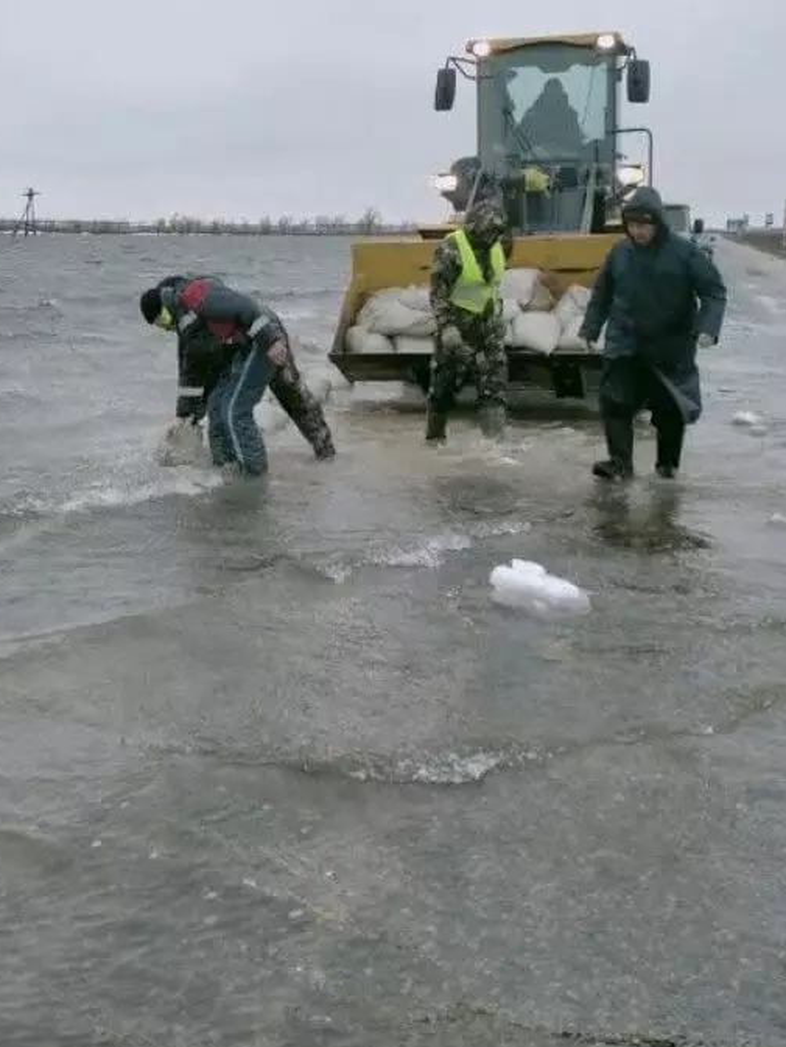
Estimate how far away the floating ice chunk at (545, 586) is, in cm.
517.6
